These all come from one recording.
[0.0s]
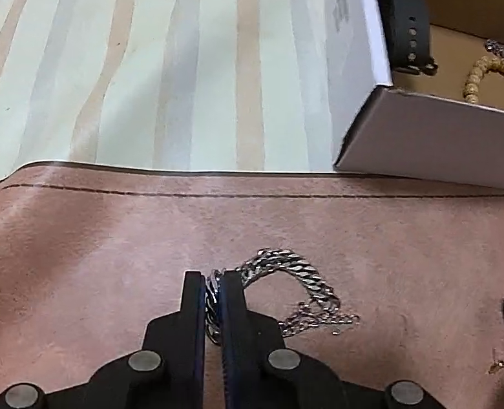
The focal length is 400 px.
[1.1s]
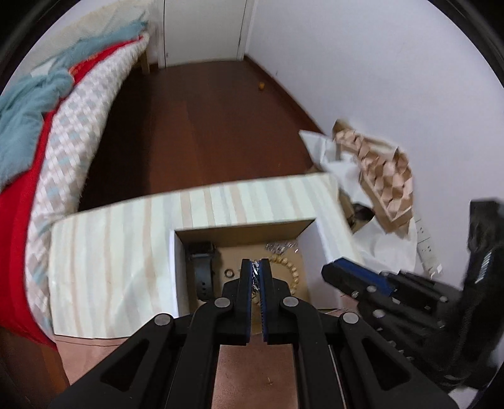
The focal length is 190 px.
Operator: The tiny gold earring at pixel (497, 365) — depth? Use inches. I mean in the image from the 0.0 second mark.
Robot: It's about 6.4 inches away.
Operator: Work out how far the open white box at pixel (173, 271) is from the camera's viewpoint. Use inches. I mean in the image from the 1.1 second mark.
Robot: The depth is 7.1 inches.
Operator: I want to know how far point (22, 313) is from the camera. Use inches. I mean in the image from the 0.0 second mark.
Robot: That's 6.0 inches.
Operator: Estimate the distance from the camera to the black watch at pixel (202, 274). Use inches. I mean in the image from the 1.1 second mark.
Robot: Roughly 7.9 inches from the viewpoint.
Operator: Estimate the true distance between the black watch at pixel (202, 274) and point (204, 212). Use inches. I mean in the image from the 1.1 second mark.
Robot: Estimated: 4.5 inches.
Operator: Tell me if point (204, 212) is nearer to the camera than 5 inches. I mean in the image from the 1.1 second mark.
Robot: Nope.
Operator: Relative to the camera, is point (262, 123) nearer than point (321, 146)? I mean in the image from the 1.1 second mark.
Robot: Nope.
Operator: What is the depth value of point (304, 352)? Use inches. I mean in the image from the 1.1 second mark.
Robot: About 1.8 inches.
